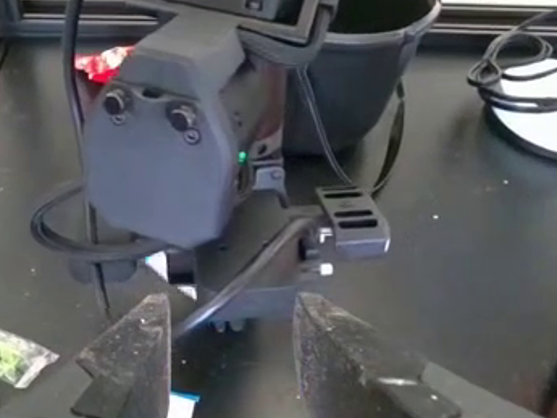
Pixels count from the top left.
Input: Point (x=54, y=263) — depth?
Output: 37.2 cm
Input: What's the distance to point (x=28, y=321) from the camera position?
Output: 33.6 cm
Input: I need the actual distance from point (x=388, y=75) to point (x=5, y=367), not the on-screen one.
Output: 34.4 cm
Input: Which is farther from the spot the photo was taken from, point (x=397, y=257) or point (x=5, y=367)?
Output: Point (x=397, y=257)
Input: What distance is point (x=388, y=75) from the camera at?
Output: 42.1 cm
